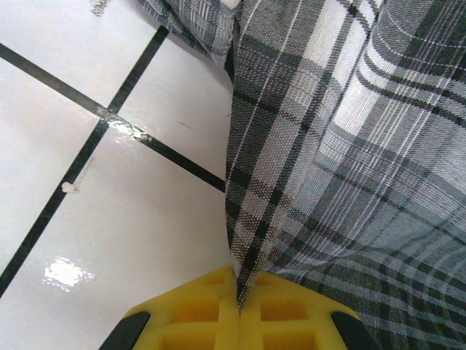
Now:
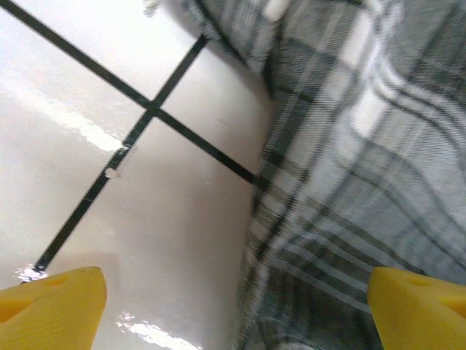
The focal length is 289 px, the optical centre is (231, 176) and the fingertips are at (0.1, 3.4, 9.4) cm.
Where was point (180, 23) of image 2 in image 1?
[138, 14]
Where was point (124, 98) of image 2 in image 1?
[77, 106]
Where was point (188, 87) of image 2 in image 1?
[145, 89]
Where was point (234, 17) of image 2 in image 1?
[191, 6]
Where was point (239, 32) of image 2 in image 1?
[197, 23]
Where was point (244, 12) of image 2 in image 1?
[199, 1]
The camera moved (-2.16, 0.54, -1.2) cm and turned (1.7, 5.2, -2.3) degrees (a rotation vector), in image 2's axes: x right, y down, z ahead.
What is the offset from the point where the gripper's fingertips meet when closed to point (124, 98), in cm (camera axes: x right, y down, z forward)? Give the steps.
Same point in image 1: (77, 106)
Lens distortion: small
Without the rotation = (77, 106) rotated by (-1.7, -5.2, 2.3) degrees = (46, 105)
Parallax in x = 46 - 124 = -78 px
Pixels from centre = 46 - 231 = -185 px
Depth = (focal length × move right - pixels from centre × move ahead) / parallax = (289 × (-2.16) - (-185) × (-1.2)) / (-78) = (-624.24 - 222) / (-78) = -846.24 / (-78) = 10.8 cm
Right of the camera = (x - centre x) × depth / focal length = (124 - 231) × 10.8 / 289 = -4.0 cm
Down from the camera = (y - centre y) × depth / focal length = (98 - 176) × 10.8 / 289 = -2.9 cm
Offset = (right, down, depth) - fingertips = (-4.0, -2.9, 10.8) - (0.1, 3.4, 9.4) = (-4.1, -6.3, 1.4) cm
Between the fingers? no
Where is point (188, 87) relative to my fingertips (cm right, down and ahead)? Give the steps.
Same point in image 1: (145, 89)
Lens distortion: small
Without the rotation = (145, 89) rotated by (-1.7, -5.2, 2.3) degrees = (120, 92)
Parallax in x = 120 - 188 = -68 px
Pixels from centre = 120 - 231 = -111 px
Depth = (focal length × move right - pixels from centre × move ahead) / parallax = (289 × (-2.16) - (-111) × (-1.2)) / (-68) = (-624.24 - 133.2) / (-68) = -757.44 / (-68) = 11.1 cm
Right of the camera = (x - centre x) × depth / focal length = (188 - 231) × 11.1 / 289 = -1.7 cm
Down from the camera = (y - centre y) × depth / focal length = (87 - 176) × 11.1 / 289 = -3.4 cm
Offset = (right, down, depth) - fingertips = (-1.7, -3.4, 11.1) - (0.1, 3.4, 9.4) = (-1.8, -6.8, 1.7) cm
Between the fingers? no
